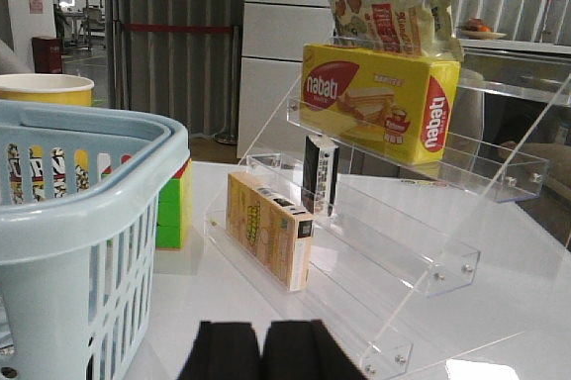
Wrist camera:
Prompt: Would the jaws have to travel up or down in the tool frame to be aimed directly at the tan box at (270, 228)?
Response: To aim directly at the tan box at (270, 228), the end effector must shift, in its own frame, down.

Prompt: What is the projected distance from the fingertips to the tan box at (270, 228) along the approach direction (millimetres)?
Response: 377 mm from the fingertips.

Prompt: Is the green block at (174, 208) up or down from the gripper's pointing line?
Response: It's down in the gripper's frame.

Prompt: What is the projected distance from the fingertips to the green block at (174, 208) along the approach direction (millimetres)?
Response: 427 mm from the fingertips.

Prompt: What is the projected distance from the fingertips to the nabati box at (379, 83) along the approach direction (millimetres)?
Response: 386 mm from the fingertips.

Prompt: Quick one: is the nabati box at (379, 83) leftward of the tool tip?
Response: No

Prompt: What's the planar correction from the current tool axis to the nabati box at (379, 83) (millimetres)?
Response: Move the gripper 115 mm right and 34 mm up.

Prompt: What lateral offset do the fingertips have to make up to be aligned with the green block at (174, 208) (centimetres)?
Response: Roughly 9.5 cm left.

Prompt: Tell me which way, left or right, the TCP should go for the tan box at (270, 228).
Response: For the tan box at (270, 228), it's right.

